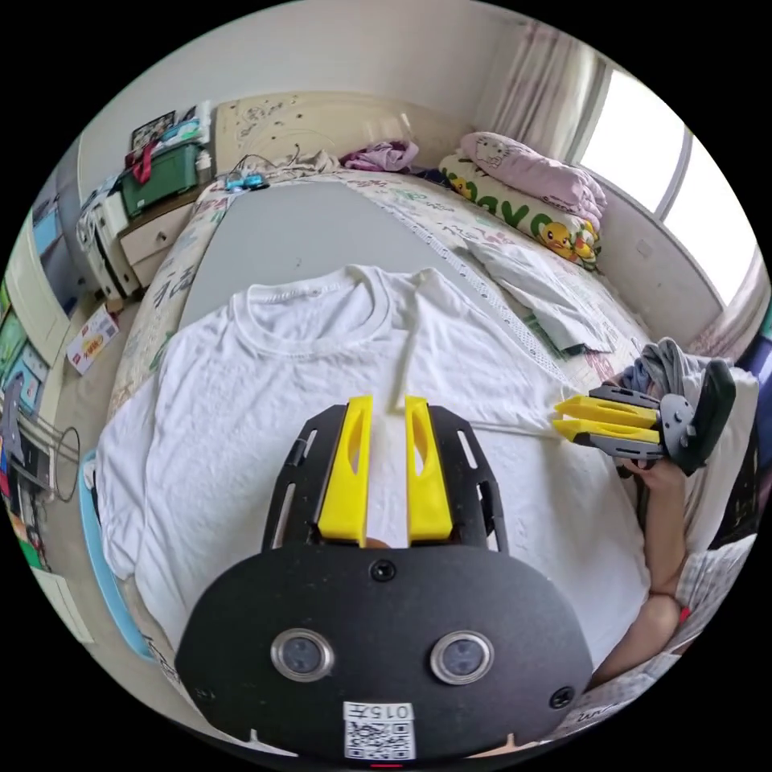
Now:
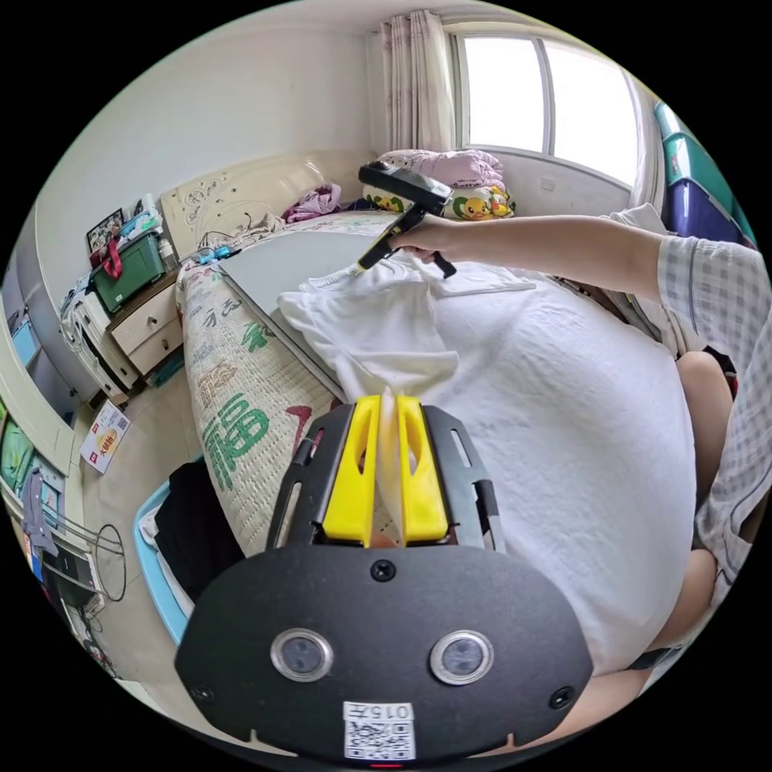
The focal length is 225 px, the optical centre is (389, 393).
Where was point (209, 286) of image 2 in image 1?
[201, 229]
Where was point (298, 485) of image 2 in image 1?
on the gripper
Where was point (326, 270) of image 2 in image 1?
[293, 269]
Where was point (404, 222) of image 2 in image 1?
moved
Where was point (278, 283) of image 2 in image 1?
[230, 271]
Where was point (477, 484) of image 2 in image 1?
on the gripper
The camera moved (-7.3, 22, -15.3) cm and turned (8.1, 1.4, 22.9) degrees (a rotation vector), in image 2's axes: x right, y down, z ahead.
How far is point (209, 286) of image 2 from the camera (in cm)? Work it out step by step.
In image 1: (201, 229)
Lens distortion: too large to triangulate
Estimated depth ≈ 62.9 cm
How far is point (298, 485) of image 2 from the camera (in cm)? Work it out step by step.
In image 1: it moves with the camera, so can't triangulate
Estimated depth ≈ 7.5 cm
